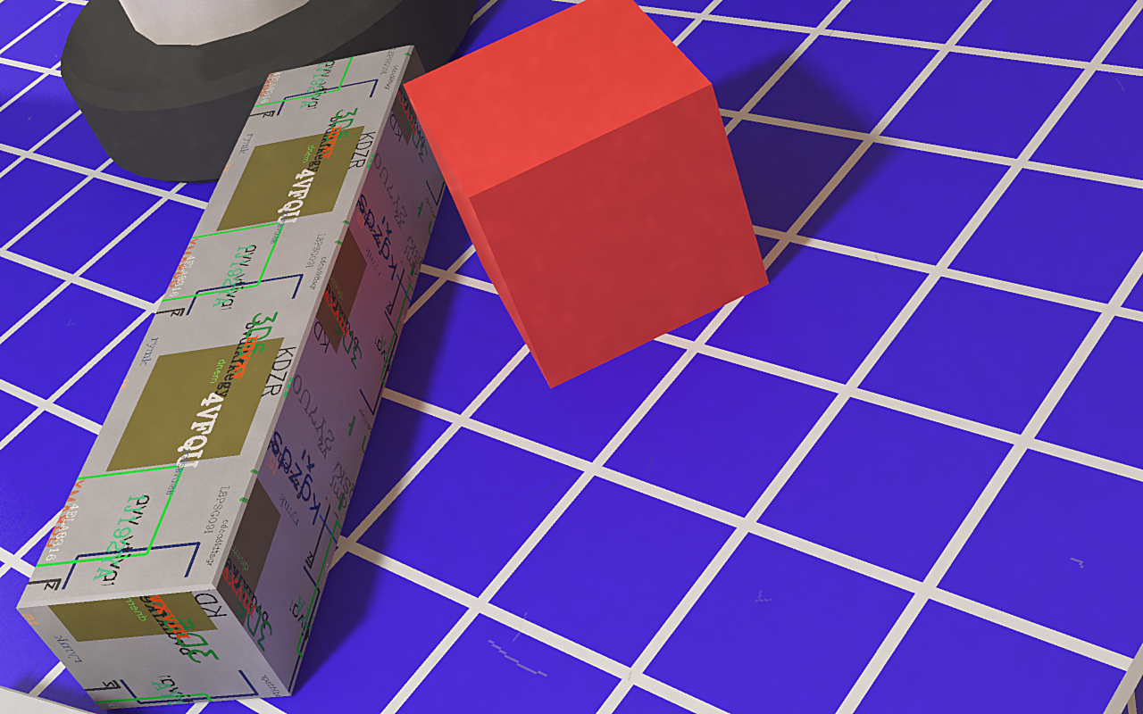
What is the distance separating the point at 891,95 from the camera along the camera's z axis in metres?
0.419

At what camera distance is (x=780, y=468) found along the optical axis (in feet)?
1.093

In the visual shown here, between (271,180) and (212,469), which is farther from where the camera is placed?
(271,180)

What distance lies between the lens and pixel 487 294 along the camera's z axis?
0.409 meters

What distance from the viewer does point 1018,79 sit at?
0.407m

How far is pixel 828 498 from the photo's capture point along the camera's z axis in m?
0.323

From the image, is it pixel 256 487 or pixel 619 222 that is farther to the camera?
pixel 619 222

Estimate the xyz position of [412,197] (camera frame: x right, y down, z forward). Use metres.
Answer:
(-0.043, -0.043, 0.426)

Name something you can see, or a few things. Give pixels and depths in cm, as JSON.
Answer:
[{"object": "block", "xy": [592, 182], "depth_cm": 34.5}]

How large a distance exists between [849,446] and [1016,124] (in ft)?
0.370

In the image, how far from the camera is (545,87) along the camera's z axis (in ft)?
1.183

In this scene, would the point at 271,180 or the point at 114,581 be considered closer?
the point at 114,581

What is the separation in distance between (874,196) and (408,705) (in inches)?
6.73

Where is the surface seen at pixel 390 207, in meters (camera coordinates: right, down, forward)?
(-0.047, -0.039, 0.410)

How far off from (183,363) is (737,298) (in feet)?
0.429

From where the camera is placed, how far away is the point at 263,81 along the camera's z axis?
46.4 centimetres

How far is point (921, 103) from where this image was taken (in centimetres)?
41.3

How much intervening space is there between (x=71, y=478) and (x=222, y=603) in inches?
4.55
